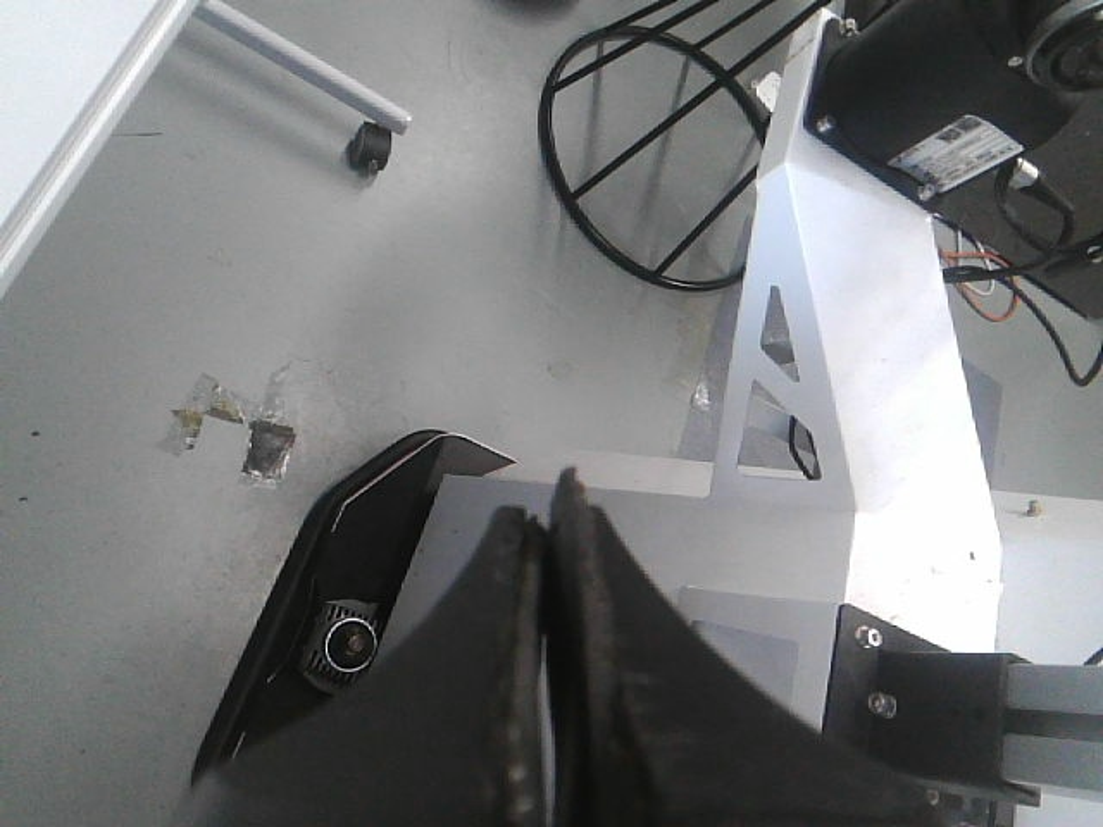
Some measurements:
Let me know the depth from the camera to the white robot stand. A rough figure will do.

442mm.

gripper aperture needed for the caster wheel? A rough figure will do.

51mm.

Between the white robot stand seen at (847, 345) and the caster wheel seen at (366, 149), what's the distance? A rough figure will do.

741mm.

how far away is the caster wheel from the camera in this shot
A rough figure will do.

1024mm.

